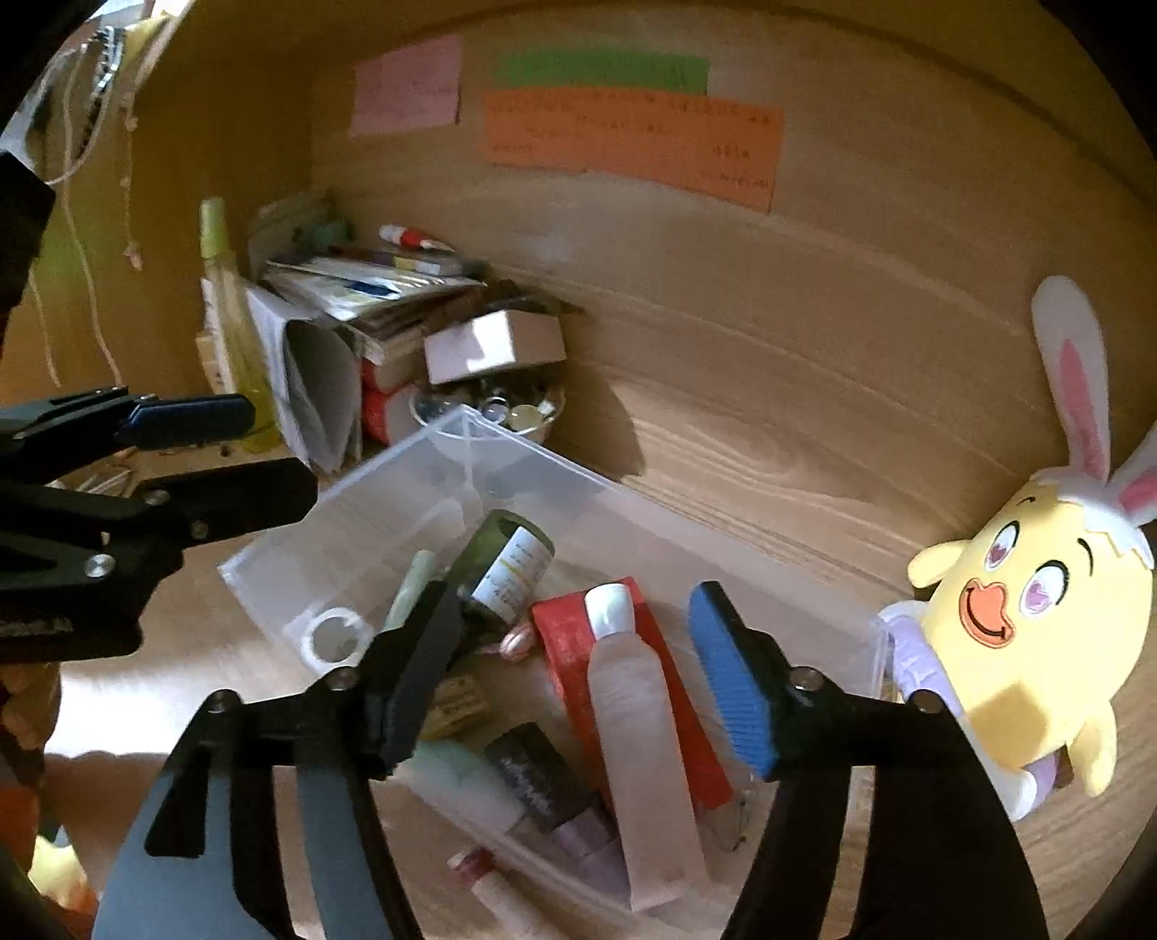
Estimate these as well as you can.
Q1. so where's the green bottle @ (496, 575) relative to the camera? x, y, z please, in mm, axes x right, y down, z forward.
A1. (-34, 45, 203)

